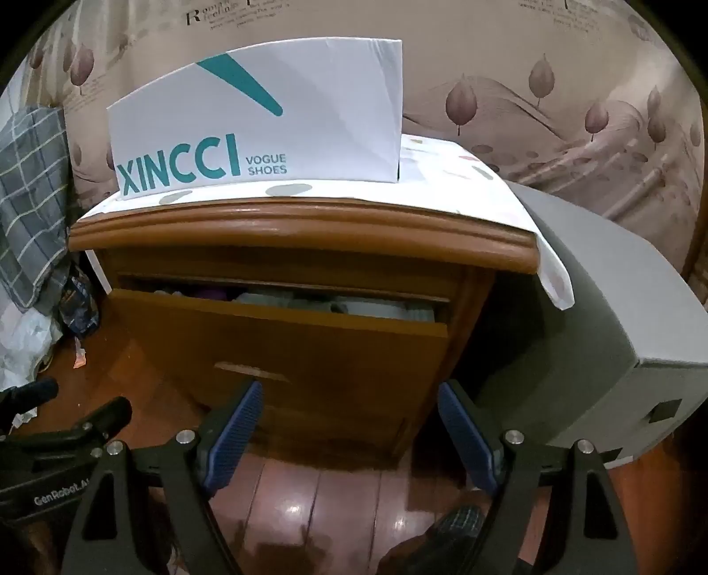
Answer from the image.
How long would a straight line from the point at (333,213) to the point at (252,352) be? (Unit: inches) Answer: Just about 6.8 in.
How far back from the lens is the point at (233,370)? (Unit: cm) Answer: 29.2 cm from the camera.
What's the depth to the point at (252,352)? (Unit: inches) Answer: It's about 10.3 in away.
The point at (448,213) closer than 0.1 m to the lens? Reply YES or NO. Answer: NO
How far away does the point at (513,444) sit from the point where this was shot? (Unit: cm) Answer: 6.4 cm from the camera.
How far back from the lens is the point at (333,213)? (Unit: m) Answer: Approximately 0.151 m.
